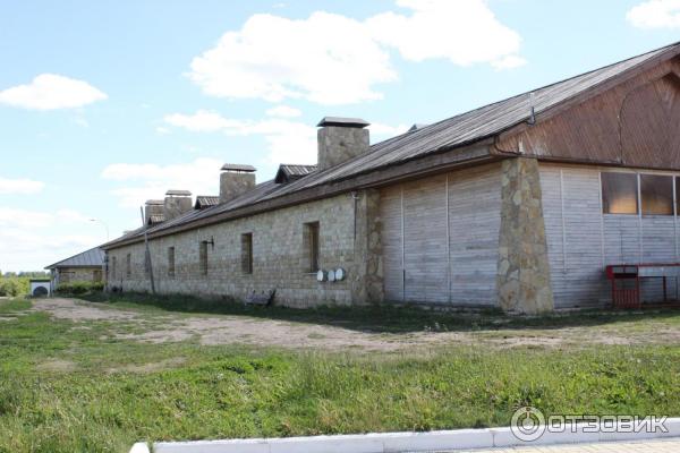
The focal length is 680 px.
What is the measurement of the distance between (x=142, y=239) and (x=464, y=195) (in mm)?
27105

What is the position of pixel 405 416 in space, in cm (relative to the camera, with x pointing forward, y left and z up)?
(518, -49, -144)

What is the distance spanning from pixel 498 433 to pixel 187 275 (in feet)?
83.0

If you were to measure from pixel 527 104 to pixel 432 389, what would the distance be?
962cm

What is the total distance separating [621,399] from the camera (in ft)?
18.5

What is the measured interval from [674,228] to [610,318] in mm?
3948

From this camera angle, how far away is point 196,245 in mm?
27891

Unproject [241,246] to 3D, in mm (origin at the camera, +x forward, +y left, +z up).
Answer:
(23062, 3312, -670)

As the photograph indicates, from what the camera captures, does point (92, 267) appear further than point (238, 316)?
Yes

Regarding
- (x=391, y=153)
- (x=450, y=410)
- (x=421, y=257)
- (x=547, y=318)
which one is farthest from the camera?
(x=391, y=153)

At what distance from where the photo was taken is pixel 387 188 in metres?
15.4

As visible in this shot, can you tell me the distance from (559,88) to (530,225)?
424 cm

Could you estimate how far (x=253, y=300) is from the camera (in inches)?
824

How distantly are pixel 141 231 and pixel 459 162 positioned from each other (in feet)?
99.3

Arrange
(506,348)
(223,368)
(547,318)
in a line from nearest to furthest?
1. (223,368)
2. (506,348)
3. (547,318)

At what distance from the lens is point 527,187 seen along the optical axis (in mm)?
11555

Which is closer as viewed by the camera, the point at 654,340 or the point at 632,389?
the point at 632,389

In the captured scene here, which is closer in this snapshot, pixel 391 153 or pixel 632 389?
pixel 632 389

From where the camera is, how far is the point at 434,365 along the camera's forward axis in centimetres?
643

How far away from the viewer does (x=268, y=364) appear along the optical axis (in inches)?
267

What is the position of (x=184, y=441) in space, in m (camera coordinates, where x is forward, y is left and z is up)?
(4.87, 1.11, -1.53)

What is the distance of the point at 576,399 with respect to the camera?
5.56 m

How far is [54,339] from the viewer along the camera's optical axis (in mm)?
10414
